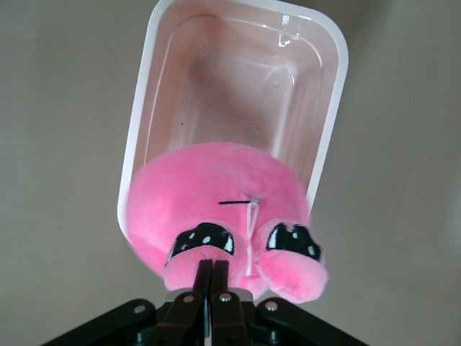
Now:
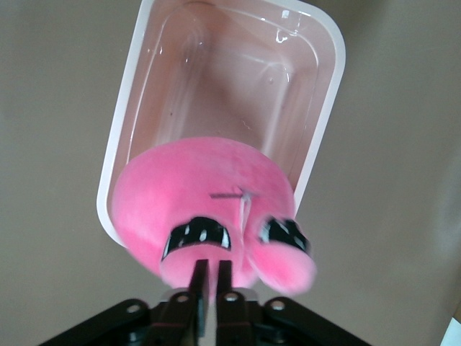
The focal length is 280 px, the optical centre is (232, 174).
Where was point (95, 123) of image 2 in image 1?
[110, 137]
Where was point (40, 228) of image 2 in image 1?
[64, 240]
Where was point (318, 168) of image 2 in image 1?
[329, 166]
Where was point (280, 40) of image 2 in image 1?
[283, 44]
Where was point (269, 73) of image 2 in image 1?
[274, 77]
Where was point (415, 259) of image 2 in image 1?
[435, 253]
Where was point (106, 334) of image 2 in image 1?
on the gripper
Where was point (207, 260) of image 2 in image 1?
moved
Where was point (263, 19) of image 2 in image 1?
[264, 25]
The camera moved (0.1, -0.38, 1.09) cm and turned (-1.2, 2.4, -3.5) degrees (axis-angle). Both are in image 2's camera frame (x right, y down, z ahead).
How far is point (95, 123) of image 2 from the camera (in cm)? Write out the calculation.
Match in image 1: (110, 137)
Lens distortion: small
Corrected for the turn = (110, 137) rotated by (1.2, -2.4, 3.5) degrees = (98, 122)
Disparity in x = 98 - 95 = 3 px, too small to triangulate
Estimated depth: about 45.0 cm
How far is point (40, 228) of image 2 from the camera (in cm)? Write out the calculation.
Match in image 1: (64, 240)
Lens distortion: small
Corrected for the turn = (64, 240) rotated by (1.2, -2.4, 3.5) degrees = (45, 225)
Disparity in x = 45 - 40 = 5 px, too small to triangulate
Estimated depth: about 47.6 cm
